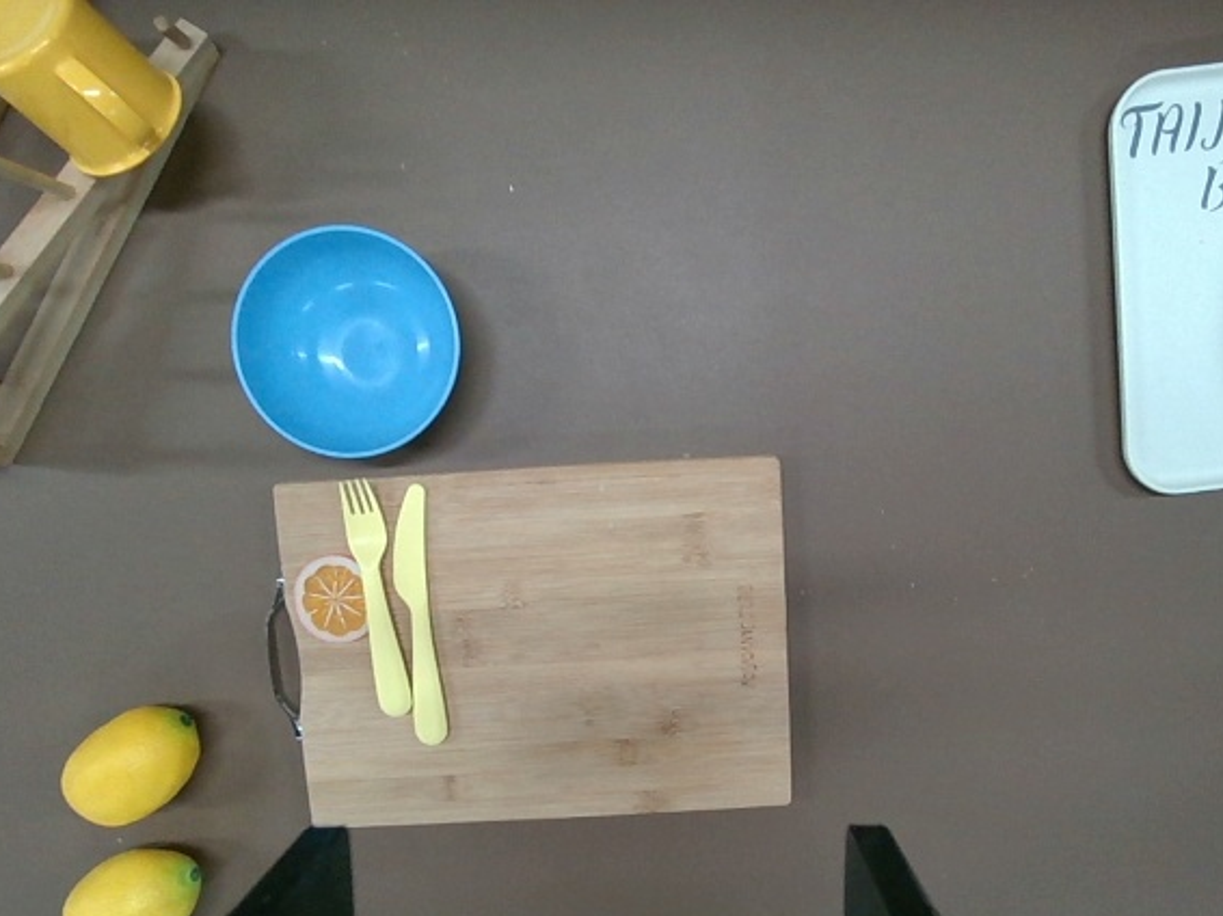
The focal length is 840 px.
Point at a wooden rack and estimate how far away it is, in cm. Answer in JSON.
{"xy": [52, 264], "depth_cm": 47.7}
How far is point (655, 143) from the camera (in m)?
0.53
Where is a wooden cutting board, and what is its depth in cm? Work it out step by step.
Pixel: (610, 595)
Edges: (300, 655), (786, 630)
Span in the image = √((786 - 300)² + (655 - 630)²) = 487 px
True span ≈ 32.2 cm
Distance = focal length · true span / span in the image = 840 · 32.2 / 487 = 55.5 cm
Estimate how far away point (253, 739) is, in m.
0.57
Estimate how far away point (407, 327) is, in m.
0.53
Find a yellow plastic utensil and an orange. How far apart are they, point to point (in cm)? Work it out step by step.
Yellow plastic utensil: pixel (366, 523), depth ≈ 53.9 cm
Orange: pixel (331, 610), depth ≈ 54.8 cm
Difference in the image plane ≈ 6.2 cm
Depth difference = 54.8 - 53.9 = 0.9 cm
Distance = √(difference in the image plane² + depth difference²) = √(6.2² + 0.9²) = 6.3 cm
